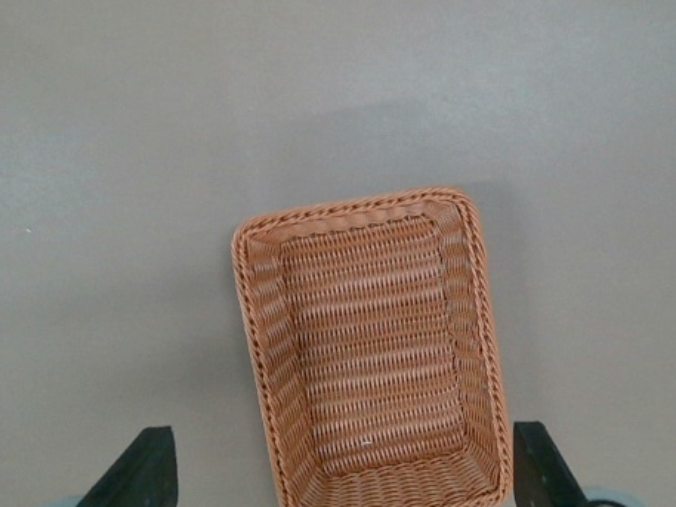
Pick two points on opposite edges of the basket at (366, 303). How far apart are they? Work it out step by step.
Actual size ≈ 24.1 cm
Edges: (256, 381), (494, 342)
Size in pixels = √((494 − 256)² + (381 − 342)²) = 241 px
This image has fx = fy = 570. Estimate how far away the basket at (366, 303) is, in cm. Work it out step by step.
Distance = focal length × actual size ÷ size in pixels = 570 × 24.1 ÷ 241 = 57.0 cm
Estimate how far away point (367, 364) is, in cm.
62.7
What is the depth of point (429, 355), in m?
0.626
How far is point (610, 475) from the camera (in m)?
0.643
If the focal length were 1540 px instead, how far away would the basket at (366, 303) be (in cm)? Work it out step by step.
Distance = focal length × actual size ÷ size in pixels = 1540 × 24.1 ÷ 241 = 154.0 cm
